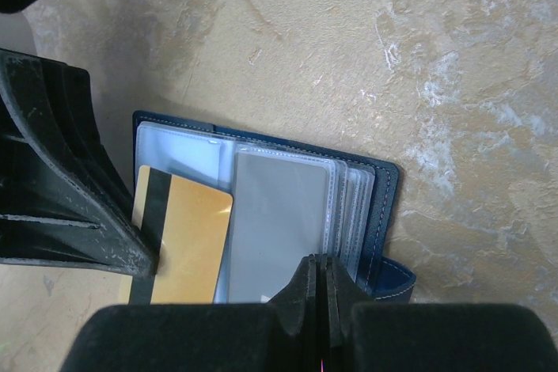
Horizontally, the card holder at pixel (385, 279) is offset from the gripper to the right.
The gold credit card sits 18.1 cm from the camera.
The lateral correction needed for the gold credit card is to the left.
